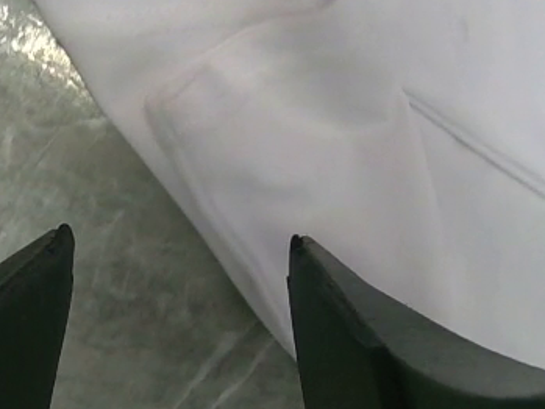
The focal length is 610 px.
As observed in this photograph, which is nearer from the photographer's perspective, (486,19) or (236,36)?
(236,36)

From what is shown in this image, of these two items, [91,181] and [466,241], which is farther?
[466,241]

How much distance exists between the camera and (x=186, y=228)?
0.209m

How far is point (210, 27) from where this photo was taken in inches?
7.98

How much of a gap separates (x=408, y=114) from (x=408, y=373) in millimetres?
168

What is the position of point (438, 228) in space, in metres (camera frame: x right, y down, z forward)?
(0.061, 0.009, 0.236)

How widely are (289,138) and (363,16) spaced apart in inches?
2.00

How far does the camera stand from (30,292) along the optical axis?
4.37 inches

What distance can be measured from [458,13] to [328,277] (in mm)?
152

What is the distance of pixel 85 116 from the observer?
0.637 feet

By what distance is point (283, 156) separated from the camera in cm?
21.6

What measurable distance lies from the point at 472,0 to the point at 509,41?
0.071ft

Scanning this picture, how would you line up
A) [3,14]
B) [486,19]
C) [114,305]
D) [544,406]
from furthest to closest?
[486,19], [114,305], [3,14], [544,406]

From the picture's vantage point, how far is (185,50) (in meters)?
0.201

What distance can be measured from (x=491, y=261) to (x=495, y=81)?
68 mm

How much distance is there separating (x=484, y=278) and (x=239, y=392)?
10.2 centimetres

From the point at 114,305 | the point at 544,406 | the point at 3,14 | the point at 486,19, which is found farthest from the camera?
the point at 486,19

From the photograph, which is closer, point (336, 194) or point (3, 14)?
point (3, 14)

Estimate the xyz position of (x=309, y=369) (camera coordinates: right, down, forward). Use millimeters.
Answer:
(7, 32, 124)

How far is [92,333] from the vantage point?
0.667ft

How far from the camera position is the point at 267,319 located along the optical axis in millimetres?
220

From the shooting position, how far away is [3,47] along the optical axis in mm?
184

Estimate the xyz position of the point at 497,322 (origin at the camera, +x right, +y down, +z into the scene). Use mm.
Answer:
(85, 45, 247)
